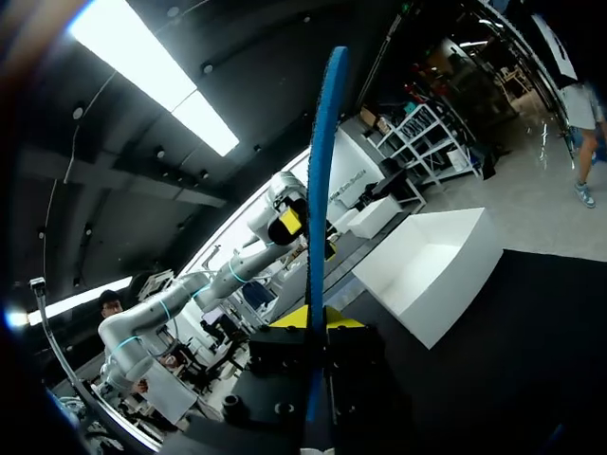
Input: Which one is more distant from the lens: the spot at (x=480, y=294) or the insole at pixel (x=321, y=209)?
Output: the spot at (x=480, y=294)
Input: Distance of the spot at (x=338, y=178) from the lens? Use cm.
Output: 466.0cm
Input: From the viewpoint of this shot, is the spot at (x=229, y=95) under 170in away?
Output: yep
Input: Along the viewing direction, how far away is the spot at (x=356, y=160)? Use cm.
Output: 466.7cm
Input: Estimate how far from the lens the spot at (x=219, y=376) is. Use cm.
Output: 309.2cm
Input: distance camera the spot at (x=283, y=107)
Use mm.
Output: 3578mm
